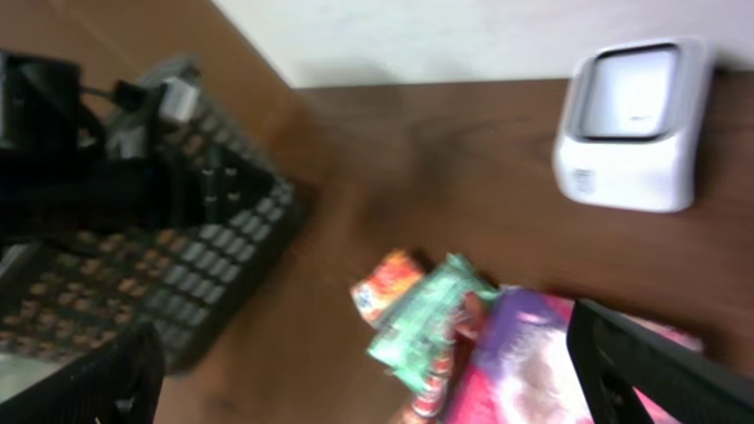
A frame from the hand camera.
Question: how much sideways and how much vertical for the gripper to target the white scanner
Answer in a sentence.
Answer: Go 22 cm to the right and 1 cm up.

